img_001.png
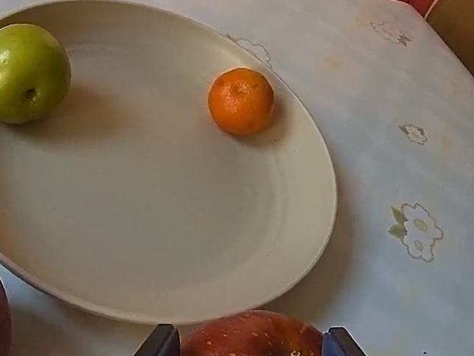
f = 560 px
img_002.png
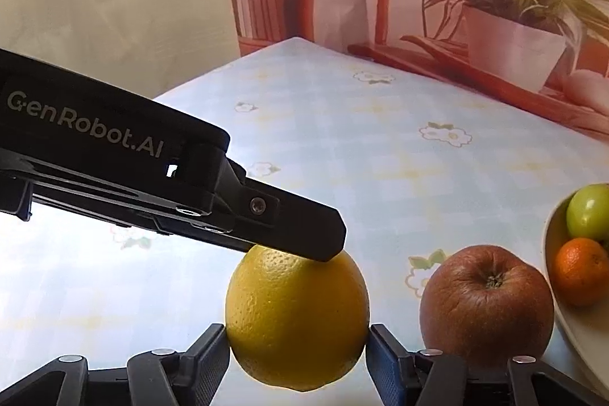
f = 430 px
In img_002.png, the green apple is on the right.
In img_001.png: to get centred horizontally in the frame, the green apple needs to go right.
